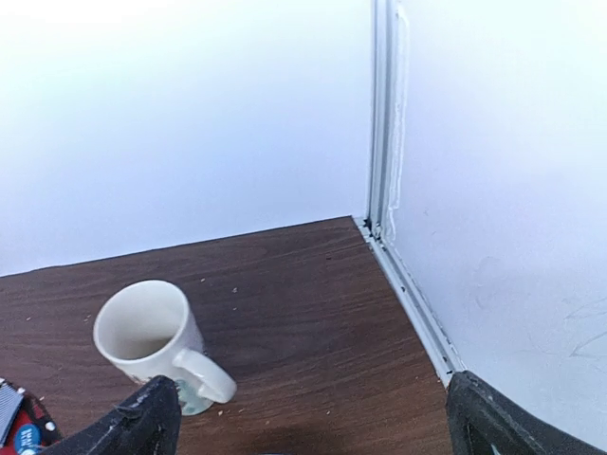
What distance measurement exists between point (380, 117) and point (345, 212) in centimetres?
18.9

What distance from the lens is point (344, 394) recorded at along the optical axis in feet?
1.036

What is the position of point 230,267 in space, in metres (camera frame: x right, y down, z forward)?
(-0.120, 0.067, 0.489)

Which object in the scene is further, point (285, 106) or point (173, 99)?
point (285, 106)

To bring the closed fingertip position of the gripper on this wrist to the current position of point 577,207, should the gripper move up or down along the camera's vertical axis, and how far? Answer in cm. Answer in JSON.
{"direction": "up", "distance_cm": 6.8}

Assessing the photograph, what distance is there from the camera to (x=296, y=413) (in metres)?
0.301

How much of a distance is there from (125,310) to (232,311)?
172 mm

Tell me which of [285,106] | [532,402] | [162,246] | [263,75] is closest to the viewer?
[532,402]

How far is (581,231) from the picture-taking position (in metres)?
0.185

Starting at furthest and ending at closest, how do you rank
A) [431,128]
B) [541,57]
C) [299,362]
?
1. [431,128]
2. [299,362]
3. [541,57]

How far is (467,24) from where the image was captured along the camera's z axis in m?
0.264

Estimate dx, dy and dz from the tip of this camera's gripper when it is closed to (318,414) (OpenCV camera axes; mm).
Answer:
(9, 145, 207)

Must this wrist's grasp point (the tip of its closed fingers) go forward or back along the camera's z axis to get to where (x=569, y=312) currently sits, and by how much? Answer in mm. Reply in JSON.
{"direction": "forward", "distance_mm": 107}

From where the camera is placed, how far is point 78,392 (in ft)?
0.989

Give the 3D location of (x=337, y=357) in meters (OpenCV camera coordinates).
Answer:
(0.034, 0.156, 0.355)

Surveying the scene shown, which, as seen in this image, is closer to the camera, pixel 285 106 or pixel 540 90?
pixel 540 90

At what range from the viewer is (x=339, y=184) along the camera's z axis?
0.552 metres

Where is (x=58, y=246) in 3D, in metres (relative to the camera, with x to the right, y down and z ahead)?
(-0.476, 0.042, 0.487)

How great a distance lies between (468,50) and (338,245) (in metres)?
0.349

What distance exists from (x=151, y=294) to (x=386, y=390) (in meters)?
0.265

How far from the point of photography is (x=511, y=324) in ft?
0.902

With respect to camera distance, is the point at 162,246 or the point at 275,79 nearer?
the point at 275,79

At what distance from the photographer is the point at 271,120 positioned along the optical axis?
0.466 metres

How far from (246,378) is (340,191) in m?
0.348

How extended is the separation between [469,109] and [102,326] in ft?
1.386

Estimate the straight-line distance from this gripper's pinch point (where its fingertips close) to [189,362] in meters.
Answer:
0.171

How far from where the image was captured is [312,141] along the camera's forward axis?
49.9cm
